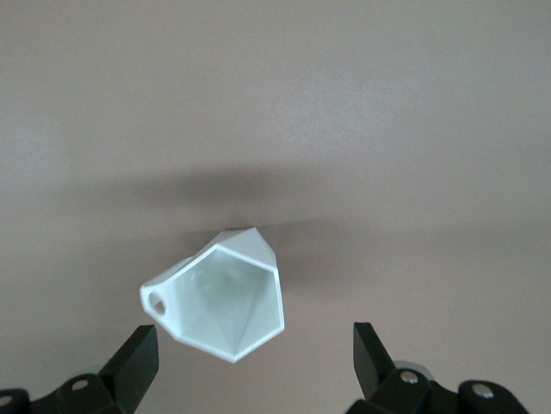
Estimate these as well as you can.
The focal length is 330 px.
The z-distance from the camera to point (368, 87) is 29.7 cm.
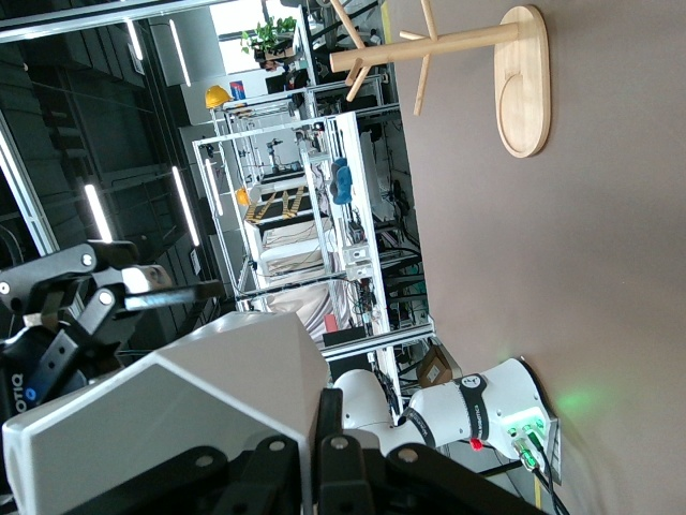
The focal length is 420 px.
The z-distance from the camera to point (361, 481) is 9.4 cm.
